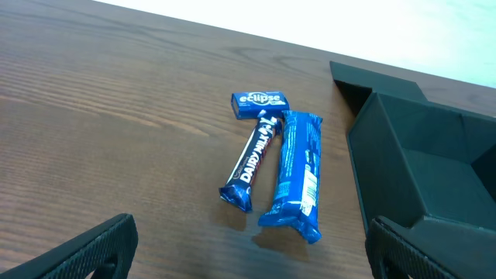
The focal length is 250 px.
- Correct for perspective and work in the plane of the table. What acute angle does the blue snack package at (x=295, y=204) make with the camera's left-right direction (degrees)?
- 77°
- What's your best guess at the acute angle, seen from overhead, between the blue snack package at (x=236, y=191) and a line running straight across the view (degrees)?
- 72°
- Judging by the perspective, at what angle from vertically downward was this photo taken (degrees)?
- 46°
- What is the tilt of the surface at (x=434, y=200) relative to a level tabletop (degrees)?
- 1°
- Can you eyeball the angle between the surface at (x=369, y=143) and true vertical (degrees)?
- 2°
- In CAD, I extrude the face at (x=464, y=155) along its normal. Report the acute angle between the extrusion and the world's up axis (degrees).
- 90°
